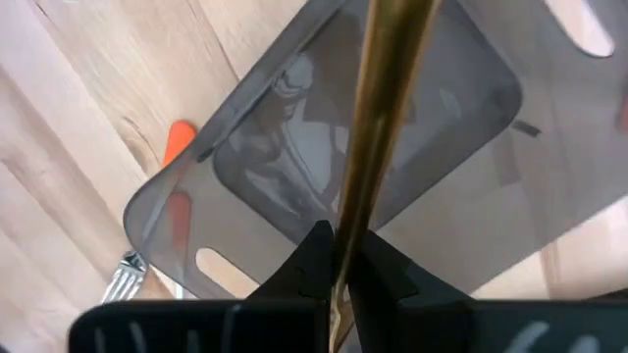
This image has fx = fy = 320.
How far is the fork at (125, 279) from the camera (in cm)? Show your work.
Physical span ≈ 2.2 cm
Edge pixels: (114, 274), (139, 287)
Apparent span = sqrt((139 - 114)^2 + (287 - 274)^2) = 28 px
Distance = focal length * physical span / apparent span = 320 * 2.2 / 28 = 25.1 cm
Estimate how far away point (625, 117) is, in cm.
18.5
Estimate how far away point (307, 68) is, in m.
0.19
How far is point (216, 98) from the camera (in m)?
0.20
